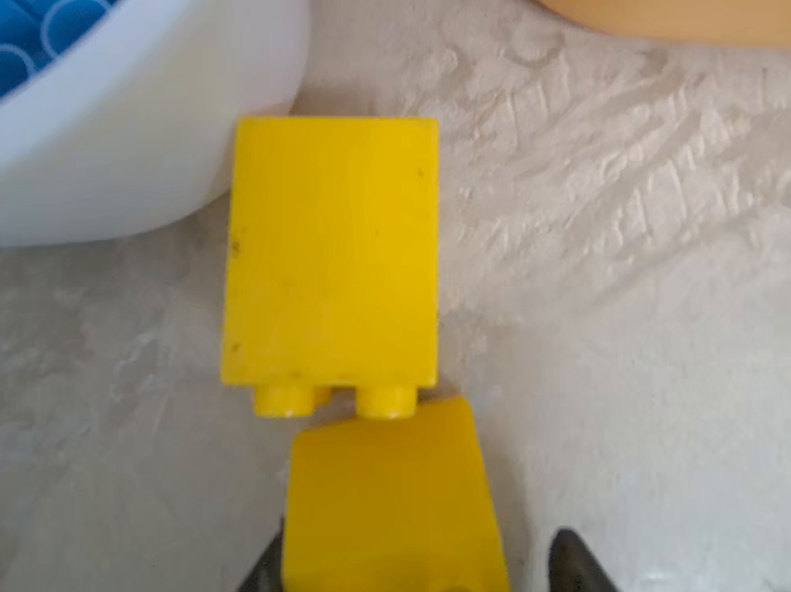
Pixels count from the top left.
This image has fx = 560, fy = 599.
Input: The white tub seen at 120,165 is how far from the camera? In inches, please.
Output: 2.8 inches
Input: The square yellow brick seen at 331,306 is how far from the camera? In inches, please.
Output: 3.2 inches
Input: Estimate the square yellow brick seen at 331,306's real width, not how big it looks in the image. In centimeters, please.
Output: 3.1 centimeters
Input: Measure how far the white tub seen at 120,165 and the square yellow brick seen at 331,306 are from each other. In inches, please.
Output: 1.3 inches
